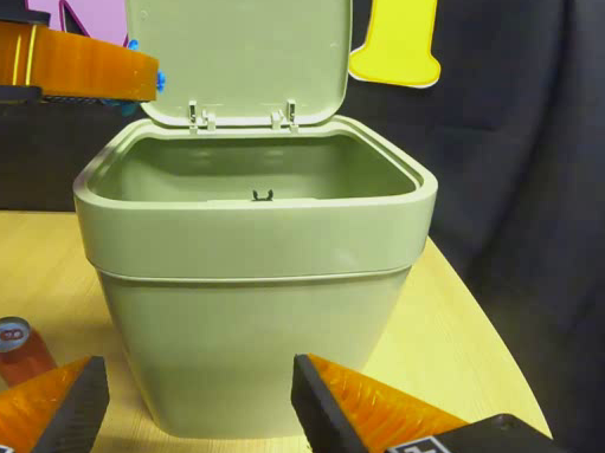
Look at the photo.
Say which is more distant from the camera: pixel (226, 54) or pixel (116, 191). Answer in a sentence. That's pixel (226, 54).
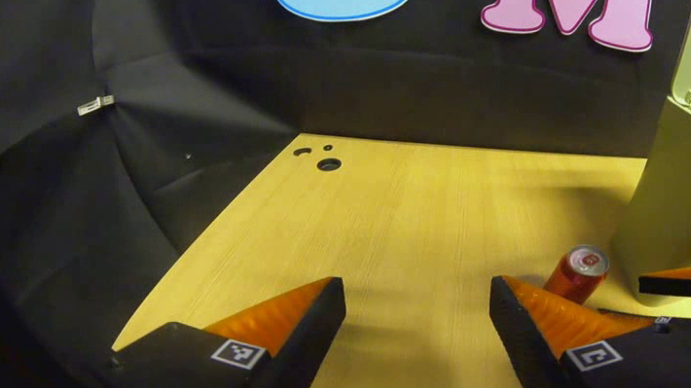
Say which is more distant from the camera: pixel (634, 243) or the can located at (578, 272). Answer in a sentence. That's pixel (634, 243).
